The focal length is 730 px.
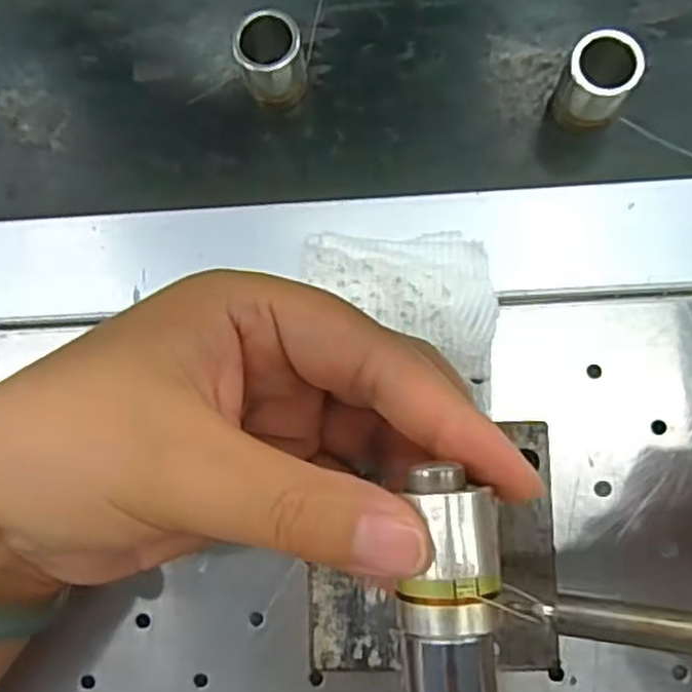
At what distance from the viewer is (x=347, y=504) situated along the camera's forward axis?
5.88 inches

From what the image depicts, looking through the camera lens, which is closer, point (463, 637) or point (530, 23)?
point (463, 637)

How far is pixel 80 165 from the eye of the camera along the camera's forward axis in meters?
0.268

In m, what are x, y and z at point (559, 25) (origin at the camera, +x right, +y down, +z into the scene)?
(0.078, -0.117, 0.268)

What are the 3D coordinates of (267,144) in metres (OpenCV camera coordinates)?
(-0.029, -0.075, 0.267)

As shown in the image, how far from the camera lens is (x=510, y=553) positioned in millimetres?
231

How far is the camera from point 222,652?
0.243 metres

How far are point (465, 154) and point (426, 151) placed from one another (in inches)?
0.56

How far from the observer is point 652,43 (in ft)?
0.867

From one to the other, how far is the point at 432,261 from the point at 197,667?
0.519ft

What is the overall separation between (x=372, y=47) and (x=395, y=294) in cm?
9.6

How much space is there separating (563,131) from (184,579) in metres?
0.206

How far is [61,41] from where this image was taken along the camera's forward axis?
0.274 m

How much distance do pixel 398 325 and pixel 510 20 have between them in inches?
4.91

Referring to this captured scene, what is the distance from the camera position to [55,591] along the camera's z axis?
0.202m

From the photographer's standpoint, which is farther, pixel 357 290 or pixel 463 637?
pixel 357 290

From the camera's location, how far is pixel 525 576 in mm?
232

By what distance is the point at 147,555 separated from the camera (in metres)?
0.196

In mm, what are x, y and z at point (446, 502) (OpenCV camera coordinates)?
(21, 33, 157)

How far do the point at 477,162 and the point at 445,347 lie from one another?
0.074 metres
